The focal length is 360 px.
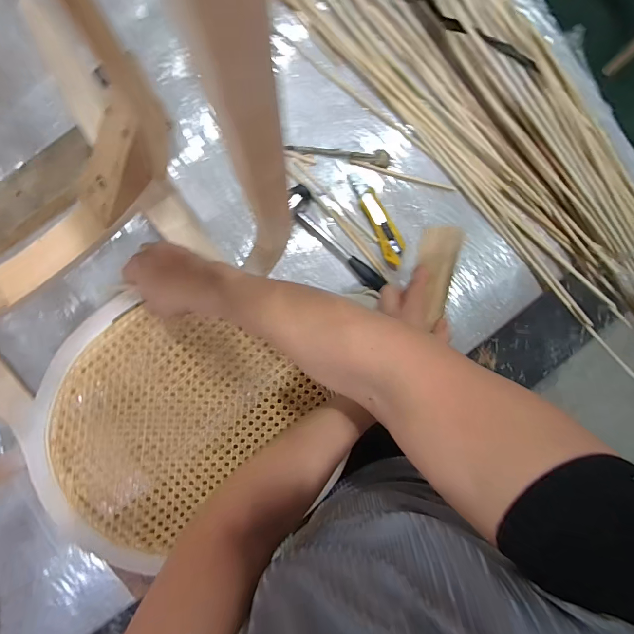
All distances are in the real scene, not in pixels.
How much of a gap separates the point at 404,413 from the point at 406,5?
664mm

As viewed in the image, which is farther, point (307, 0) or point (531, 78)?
point (307, 0)

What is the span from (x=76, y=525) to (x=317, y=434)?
15.95 inches

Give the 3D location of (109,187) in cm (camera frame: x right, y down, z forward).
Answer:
(-26.0, -16.2, 44.9)

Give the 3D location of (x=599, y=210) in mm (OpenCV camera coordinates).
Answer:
(438, -166, 555)

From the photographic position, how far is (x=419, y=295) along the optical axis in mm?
449

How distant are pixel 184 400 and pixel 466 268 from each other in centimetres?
51.0

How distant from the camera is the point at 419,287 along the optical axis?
0.454 meters

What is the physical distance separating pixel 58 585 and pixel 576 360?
5.270ft

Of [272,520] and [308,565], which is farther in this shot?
[272,520]

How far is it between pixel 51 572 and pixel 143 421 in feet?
1.239

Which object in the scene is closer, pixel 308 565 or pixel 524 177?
pixel 308 565

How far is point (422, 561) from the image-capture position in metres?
0.273

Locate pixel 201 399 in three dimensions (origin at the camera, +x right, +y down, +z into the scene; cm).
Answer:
(-17.0, 12.1, 52.6)

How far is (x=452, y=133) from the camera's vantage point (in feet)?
1.972

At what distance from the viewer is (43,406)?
0.494m

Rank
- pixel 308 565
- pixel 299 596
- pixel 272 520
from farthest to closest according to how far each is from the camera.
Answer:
pixel 272 520, pixel 308 565, pixel 299 596

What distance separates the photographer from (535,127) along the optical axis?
0.552m

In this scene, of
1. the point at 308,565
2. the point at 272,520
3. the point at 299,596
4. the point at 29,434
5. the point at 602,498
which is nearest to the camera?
the point at 602,498

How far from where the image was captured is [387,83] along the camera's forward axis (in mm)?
598

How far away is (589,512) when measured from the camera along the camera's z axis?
8.00 inches

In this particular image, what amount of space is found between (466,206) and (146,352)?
0.560 metres

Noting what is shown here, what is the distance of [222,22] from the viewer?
0.116 metres
